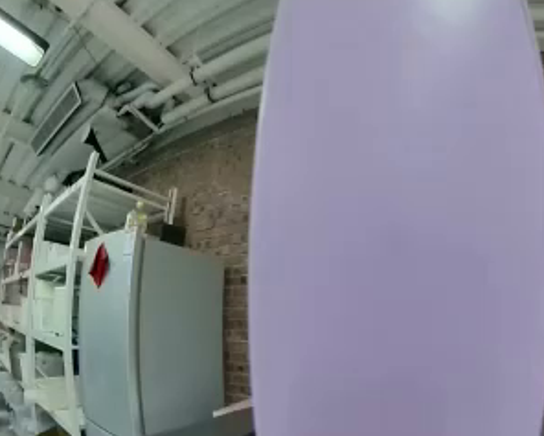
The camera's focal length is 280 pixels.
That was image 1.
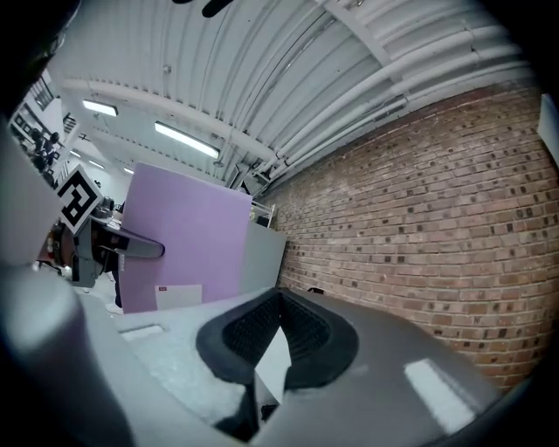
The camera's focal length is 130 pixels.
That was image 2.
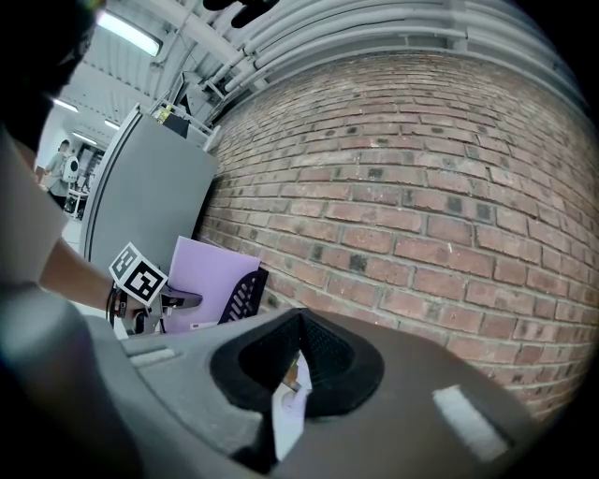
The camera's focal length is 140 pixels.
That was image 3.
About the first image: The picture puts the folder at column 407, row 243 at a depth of 0.04 metres.
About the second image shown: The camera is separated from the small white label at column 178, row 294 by 0.19 metres.
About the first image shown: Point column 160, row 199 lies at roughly 2.00 metres from the camera.
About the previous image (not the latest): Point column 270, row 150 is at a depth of 2.01 metres.
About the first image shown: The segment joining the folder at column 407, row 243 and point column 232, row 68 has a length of 1.96 metres.
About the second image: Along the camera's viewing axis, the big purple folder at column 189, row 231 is 0.20 metres out.
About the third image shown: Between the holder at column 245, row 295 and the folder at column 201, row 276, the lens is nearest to the folder.
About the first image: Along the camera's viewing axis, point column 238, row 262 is 1.62 metres out.
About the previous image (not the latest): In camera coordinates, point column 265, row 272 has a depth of 1.28 metres.
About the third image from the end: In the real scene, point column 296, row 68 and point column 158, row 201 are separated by 2.10 metres, point to point.
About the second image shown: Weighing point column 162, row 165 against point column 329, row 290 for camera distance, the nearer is point column 329, row 290.
